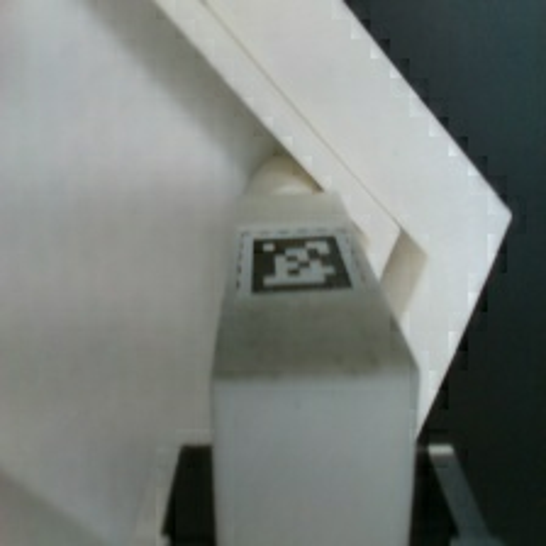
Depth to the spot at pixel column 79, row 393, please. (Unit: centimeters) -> 15.4 centimeters
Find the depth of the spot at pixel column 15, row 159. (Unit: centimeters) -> 13.6 centimeters
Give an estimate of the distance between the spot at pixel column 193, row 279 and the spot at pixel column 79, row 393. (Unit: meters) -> 0.054 meters
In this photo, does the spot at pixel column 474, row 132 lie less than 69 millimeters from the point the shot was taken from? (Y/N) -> N
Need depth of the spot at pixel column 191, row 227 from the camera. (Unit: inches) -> 5.7 inches
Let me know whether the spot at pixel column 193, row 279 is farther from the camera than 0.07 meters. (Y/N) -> Y
